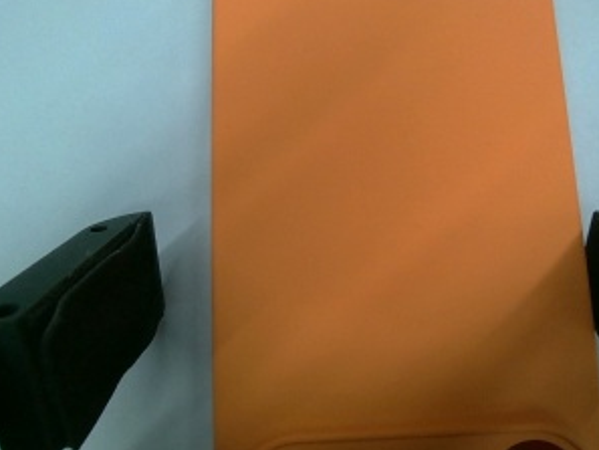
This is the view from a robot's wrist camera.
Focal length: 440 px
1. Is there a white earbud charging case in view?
no
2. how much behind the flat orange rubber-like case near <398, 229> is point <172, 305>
21 mm
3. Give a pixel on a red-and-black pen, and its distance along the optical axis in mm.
I can't tell, because I don't see any red-and-black pen.
